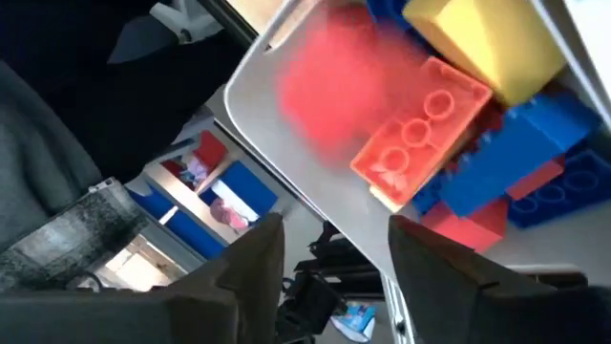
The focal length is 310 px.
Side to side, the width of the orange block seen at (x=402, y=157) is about 3 centimetres.
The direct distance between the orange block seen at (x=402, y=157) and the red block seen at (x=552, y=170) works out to 7 centimetres.
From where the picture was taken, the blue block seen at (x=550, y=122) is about 12 centimetres away.
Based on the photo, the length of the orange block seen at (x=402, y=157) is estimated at 7 centimetres.
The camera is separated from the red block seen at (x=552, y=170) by 14 centimetres.
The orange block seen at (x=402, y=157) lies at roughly 16 centimetres from the camera.
